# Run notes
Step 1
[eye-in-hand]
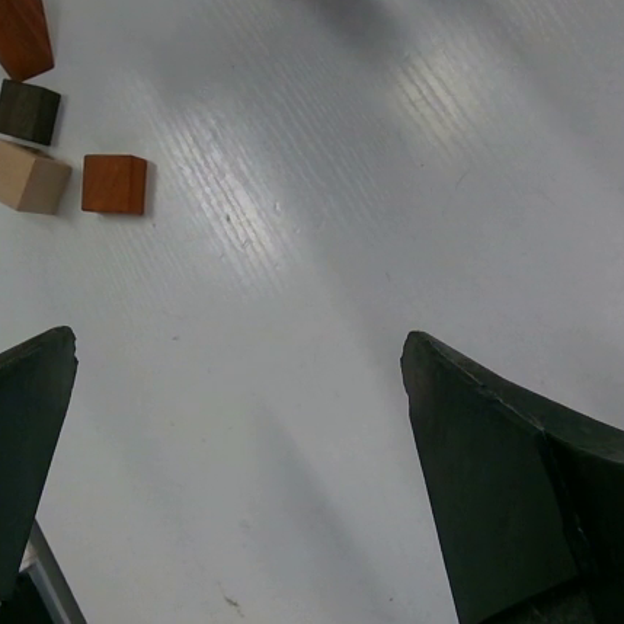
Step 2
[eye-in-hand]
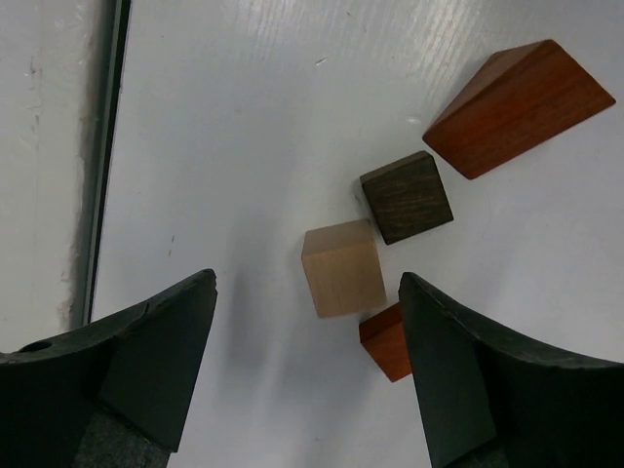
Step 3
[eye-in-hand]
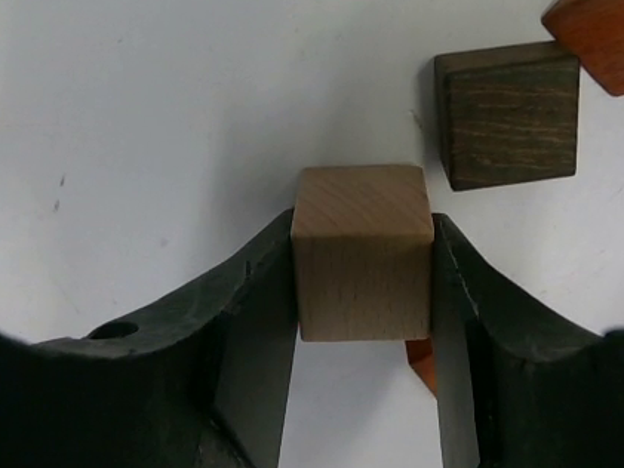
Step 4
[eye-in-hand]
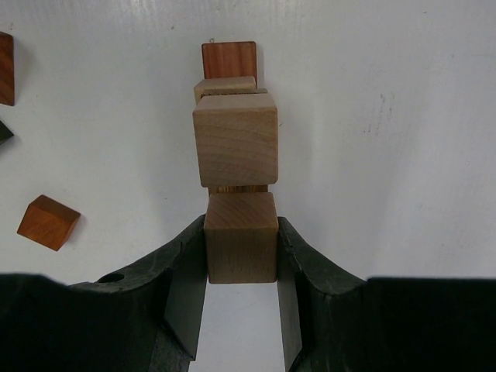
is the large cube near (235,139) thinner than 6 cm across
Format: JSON {"answer": true}
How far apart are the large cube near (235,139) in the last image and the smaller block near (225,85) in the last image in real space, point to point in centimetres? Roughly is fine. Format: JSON {"answer_cm": 5}
